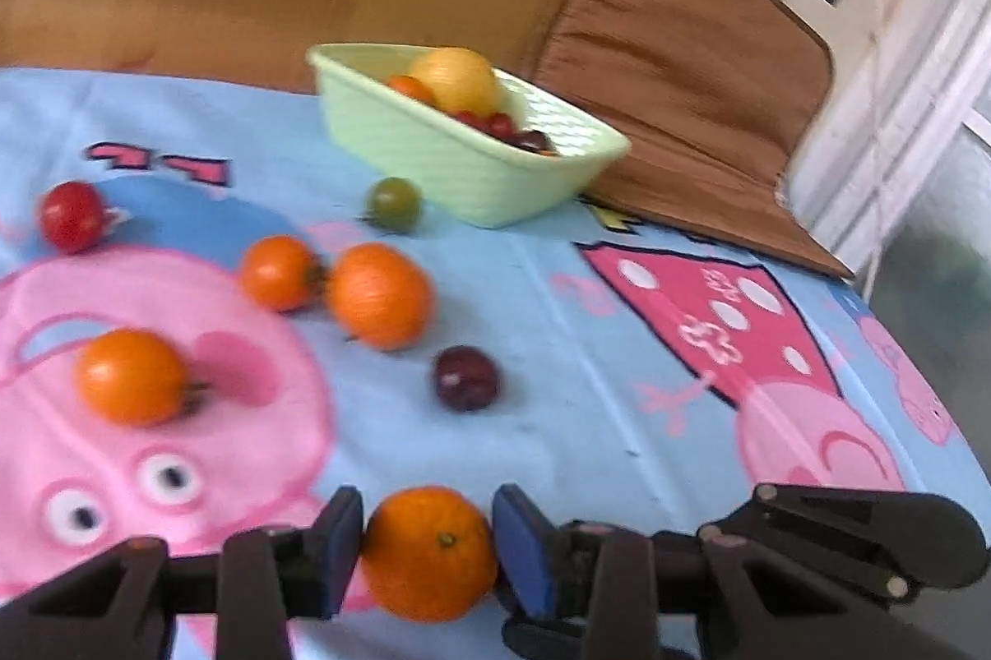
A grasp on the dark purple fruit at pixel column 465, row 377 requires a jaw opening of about 2.4cm.
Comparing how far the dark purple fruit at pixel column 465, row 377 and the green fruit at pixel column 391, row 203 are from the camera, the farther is the green fruit.
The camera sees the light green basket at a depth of 30.1cm.
